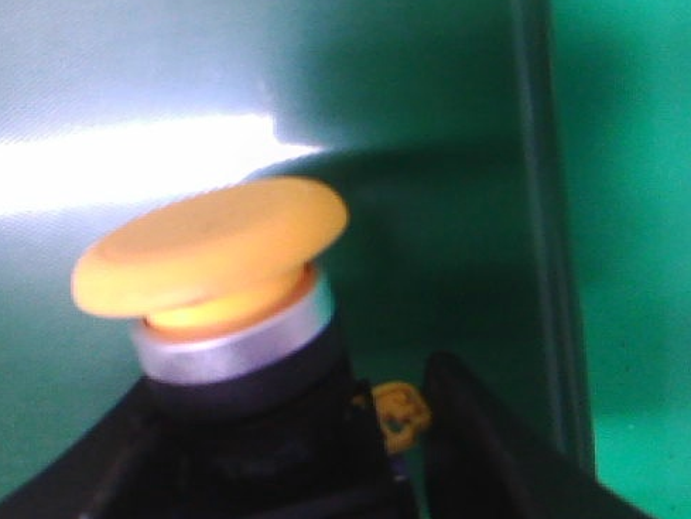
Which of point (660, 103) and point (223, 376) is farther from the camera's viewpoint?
point (660, 103)

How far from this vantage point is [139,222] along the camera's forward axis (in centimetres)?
11.0

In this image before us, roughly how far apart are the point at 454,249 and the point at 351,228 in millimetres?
24

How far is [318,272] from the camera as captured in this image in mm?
101

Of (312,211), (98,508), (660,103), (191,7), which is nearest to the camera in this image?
(98,508)

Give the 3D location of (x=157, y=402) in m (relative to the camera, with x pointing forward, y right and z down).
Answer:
(0.096, -0.026, 0.020)

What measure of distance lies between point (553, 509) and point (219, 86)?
0.363ft

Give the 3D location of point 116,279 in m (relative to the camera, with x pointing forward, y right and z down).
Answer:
(0.095, -0.032, 0.003)

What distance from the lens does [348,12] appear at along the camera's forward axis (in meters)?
0.15

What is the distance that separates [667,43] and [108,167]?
0.14 metres

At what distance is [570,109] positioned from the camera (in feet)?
0.58

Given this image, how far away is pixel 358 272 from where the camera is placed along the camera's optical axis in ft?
0.52

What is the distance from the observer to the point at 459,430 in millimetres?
95

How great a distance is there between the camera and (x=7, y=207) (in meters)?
0.16

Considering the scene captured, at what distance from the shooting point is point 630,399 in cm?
19.5

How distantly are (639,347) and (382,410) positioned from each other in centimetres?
12.2

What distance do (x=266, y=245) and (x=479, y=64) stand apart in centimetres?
8.0

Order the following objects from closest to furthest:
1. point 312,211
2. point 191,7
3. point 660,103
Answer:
point 312,211, point 191,7, point 660,103

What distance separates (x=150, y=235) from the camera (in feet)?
0.34

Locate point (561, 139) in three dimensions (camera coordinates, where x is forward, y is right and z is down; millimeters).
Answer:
(178, 54, -30)

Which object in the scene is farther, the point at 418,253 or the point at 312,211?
the point at 418,253

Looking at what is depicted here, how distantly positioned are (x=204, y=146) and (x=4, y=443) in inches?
3.43
